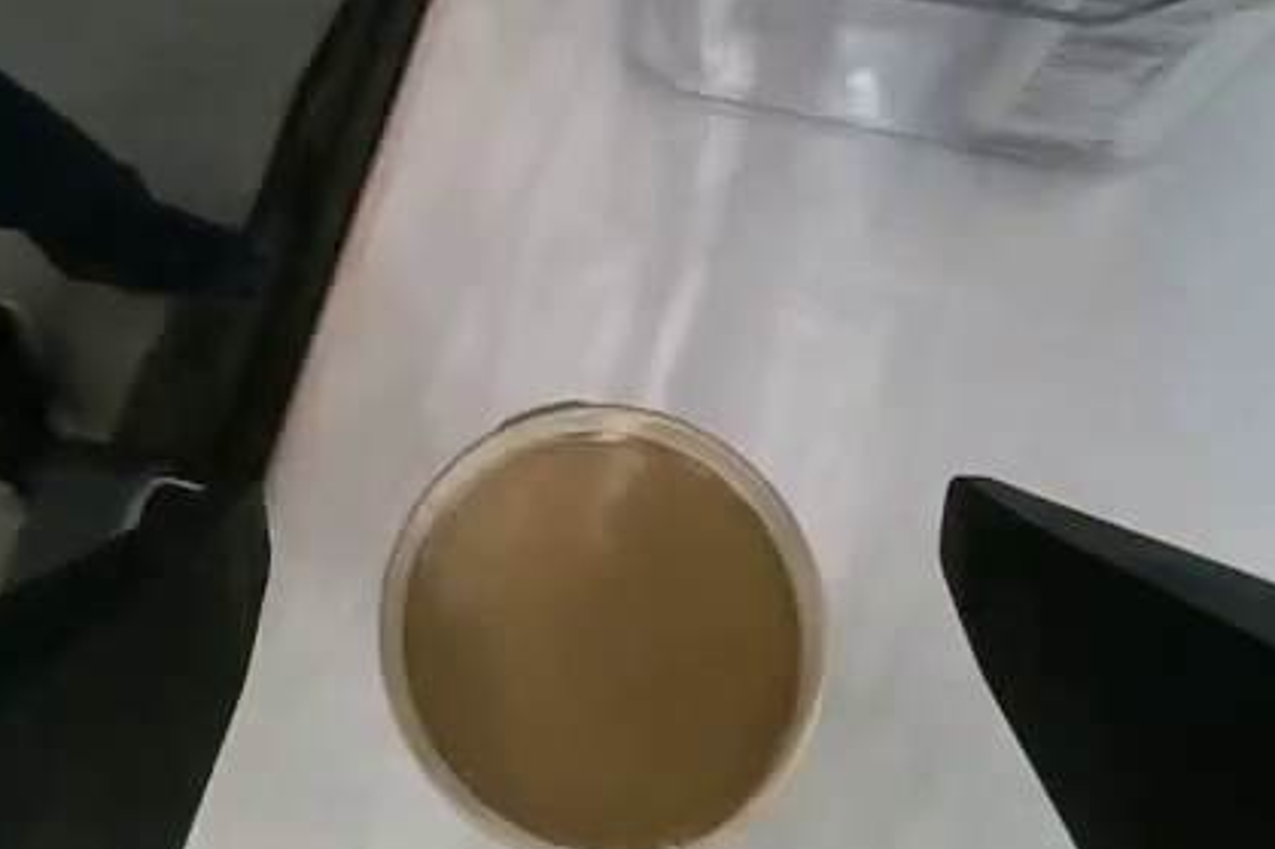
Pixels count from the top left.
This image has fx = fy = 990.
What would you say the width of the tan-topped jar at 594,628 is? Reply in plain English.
To fit around the tan-topped jar at 594,628, the fingers should spread 5.7 cm.
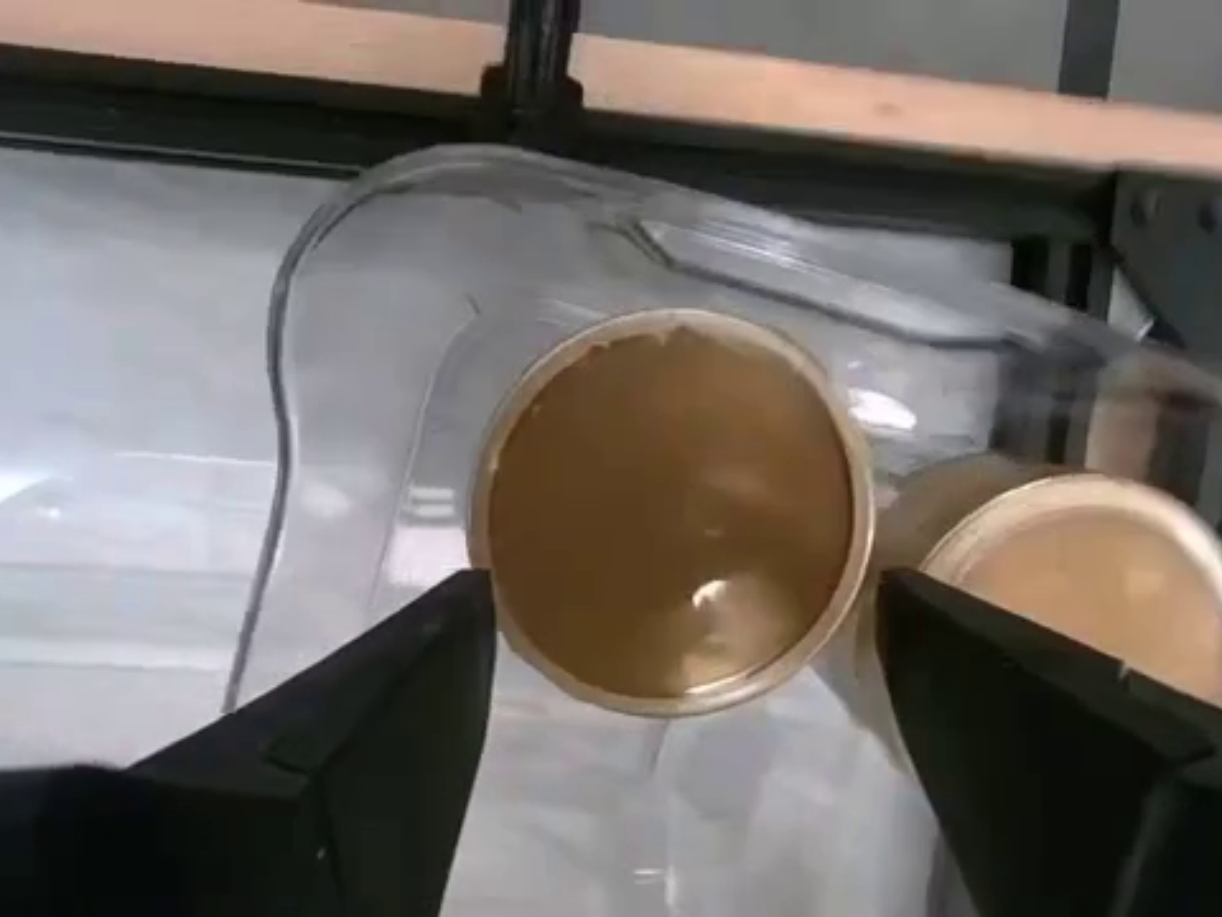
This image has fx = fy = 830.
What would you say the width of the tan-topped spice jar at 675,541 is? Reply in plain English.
To fit around the tan-topped spice jar at 675,541, the fingers should spread 5.6 cm.
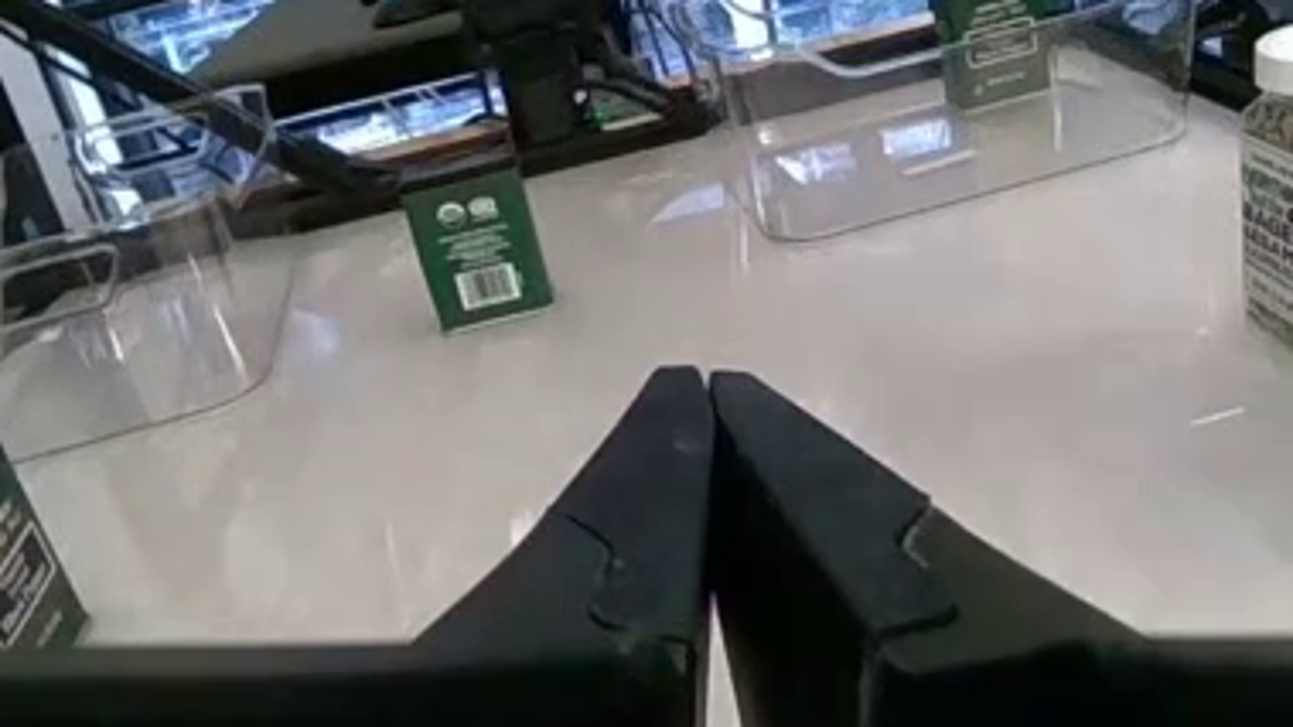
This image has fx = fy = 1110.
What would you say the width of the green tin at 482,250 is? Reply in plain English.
To fit around the green tin at 482,250, the fingers should spread 5.7 cm.
